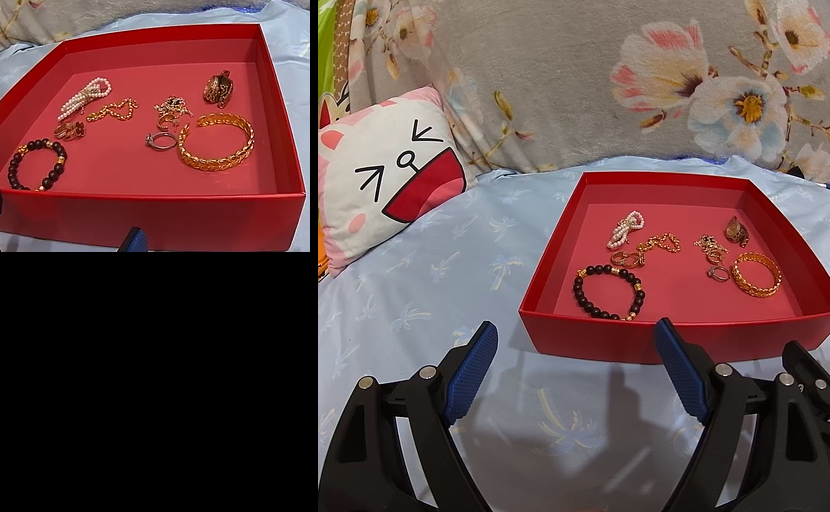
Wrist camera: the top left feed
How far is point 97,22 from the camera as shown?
1.656 ft

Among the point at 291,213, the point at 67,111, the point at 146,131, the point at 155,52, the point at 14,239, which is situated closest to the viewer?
the point at 291,213

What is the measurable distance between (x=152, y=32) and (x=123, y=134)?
0.134 m

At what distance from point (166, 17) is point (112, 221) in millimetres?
379

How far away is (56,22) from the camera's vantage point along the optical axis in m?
0.512

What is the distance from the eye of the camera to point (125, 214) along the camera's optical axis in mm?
133

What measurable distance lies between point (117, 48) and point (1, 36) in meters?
0.391

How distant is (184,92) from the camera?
28.4cm

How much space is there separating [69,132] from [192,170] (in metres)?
0.126

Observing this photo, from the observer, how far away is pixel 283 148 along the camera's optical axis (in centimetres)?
15.2

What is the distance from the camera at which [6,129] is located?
25.2cm

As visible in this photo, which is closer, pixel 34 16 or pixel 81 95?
pixel 81 95

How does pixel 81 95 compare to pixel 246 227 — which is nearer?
pixel 246 227

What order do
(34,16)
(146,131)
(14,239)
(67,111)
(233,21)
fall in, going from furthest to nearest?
(34,16) > (233,21) > (67,111) > (146,131) > (14,239)

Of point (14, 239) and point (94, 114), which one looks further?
point (94, 114)

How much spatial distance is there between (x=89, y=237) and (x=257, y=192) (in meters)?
0.106

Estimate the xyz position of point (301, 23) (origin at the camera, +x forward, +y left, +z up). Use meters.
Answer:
(0.334, -0.186, 0.144)

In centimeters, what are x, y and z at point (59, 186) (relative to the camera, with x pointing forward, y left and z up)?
(21.0, 7.5, -4.3)

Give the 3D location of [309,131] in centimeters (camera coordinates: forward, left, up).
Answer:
(20.6, -12.1, -0.3)

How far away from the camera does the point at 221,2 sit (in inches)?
17.06

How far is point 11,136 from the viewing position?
25.8 cm

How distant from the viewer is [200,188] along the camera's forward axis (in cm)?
18.4
